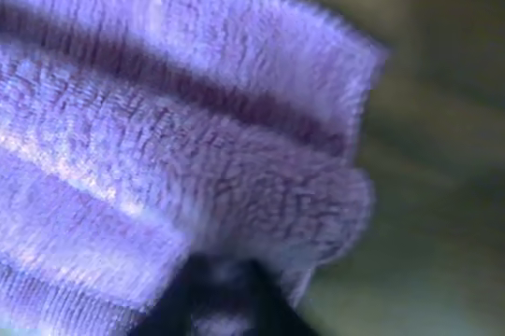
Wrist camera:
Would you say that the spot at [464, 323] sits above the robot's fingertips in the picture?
no
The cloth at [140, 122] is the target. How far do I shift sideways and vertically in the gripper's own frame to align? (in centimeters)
2.0 cm to the left / 4.8 cm up
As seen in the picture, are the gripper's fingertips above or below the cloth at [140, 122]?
below
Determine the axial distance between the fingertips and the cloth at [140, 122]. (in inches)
approximately 0.2 in
